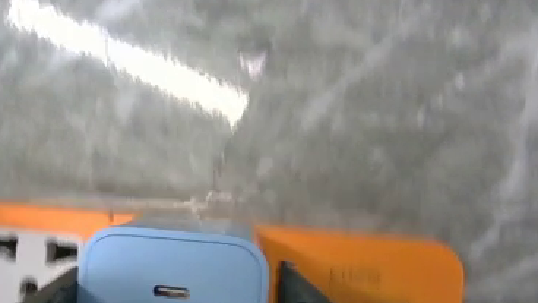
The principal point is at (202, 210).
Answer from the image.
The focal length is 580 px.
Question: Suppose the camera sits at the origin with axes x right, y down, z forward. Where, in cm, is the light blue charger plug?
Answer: (-0.7, 1.8, 13.2)

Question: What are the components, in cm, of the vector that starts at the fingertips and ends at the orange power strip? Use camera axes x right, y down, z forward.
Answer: (6.2, 0.3, 1.4)

